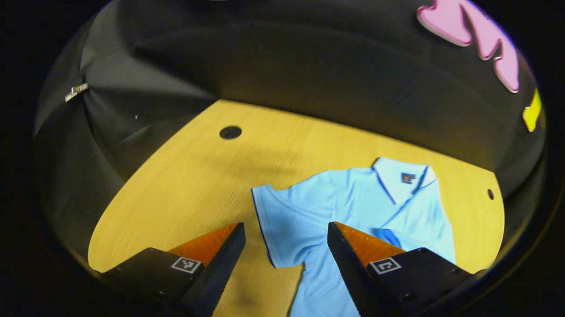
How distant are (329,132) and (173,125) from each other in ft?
1.553

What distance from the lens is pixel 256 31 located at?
211mm

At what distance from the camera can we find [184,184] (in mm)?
284

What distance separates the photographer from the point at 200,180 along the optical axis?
294 mm

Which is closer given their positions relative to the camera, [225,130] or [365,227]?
[365,227]

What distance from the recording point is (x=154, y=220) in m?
0.220

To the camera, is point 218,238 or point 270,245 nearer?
point 218,238

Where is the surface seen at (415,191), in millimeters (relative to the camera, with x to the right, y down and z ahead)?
(275, 84, 275)

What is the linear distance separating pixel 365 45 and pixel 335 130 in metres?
0.245

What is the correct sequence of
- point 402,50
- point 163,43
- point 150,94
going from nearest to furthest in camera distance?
point 402,50
point 163,43
point 150,94

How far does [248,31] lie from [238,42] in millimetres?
34

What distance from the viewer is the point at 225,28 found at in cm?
20.8

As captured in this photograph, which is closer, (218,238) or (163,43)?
(218,238)

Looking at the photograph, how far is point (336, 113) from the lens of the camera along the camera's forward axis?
1.187 ft

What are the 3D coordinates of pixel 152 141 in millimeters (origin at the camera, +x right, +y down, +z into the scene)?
(-464, -62, 479)

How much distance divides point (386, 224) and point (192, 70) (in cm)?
55.7

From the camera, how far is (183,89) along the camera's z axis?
387 mm

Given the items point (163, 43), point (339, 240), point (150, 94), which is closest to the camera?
point (339, 240)

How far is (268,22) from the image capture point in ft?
0.630

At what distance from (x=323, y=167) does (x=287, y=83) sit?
206 mm

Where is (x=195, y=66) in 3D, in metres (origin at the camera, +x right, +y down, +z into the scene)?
(-0.209, -0.242, 0.313)

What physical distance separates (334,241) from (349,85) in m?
0.292

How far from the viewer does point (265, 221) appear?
25.1 centimetres
